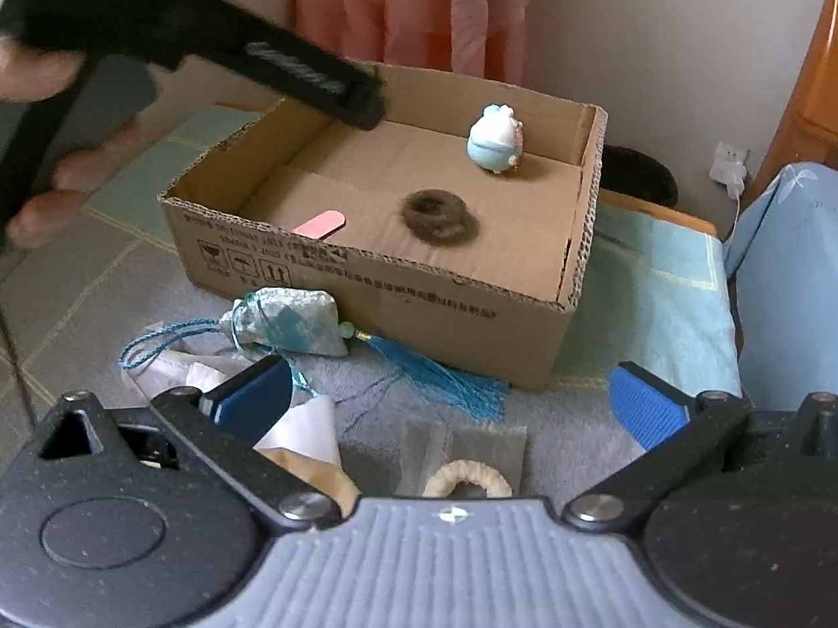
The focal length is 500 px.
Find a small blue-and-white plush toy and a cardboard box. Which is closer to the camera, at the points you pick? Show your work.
Small blue-and-white plush toy: at (497, 141), depth ≈ 39.3 cm
Cardboard box: at (489, 304), depth ≈ 24.0 cm
Depths: 24.0 < 39.3
Closer to the camera: cardboard box
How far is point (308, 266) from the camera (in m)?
0.260
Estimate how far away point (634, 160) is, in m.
1.101
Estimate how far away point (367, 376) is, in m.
0.281
